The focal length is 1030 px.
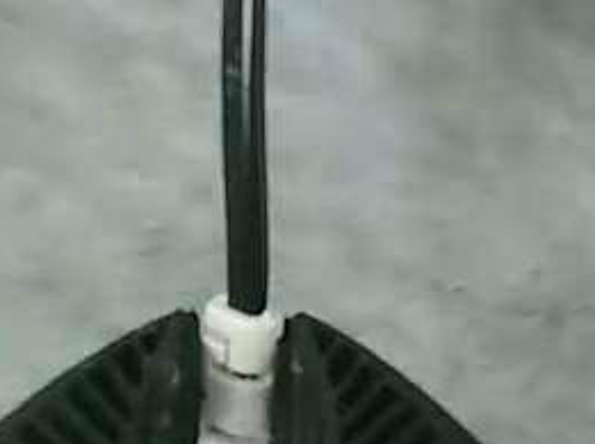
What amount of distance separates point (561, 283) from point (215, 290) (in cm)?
6.9

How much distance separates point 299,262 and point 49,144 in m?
0.054

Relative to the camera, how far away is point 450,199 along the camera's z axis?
199 millimetres

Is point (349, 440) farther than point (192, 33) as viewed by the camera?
No

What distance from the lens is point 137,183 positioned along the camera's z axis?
20.0cm

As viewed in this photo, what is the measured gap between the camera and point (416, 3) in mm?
182

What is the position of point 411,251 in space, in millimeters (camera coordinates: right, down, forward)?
(22, 6, 204)

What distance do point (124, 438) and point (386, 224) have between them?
104 millimetres

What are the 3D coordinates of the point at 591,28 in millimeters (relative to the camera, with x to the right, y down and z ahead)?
(52, -34, 183)

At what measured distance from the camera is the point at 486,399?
0.716 ft

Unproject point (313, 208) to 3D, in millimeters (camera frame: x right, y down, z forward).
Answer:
(3, -3, 200)

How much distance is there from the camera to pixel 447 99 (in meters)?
0.189

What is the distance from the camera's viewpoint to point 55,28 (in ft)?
0.615

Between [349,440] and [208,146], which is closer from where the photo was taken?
[349,440]

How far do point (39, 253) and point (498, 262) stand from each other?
91 mm

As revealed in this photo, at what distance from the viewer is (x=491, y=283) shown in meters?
0.206

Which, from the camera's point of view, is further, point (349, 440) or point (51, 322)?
point (51, 322)

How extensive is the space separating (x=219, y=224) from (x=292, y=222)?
14 millimetres

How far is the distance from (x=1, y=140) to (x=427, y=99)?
0.081 meters

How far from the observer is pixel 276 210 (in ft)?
0.659

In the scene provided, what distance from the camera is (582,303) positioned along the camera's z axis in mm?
208
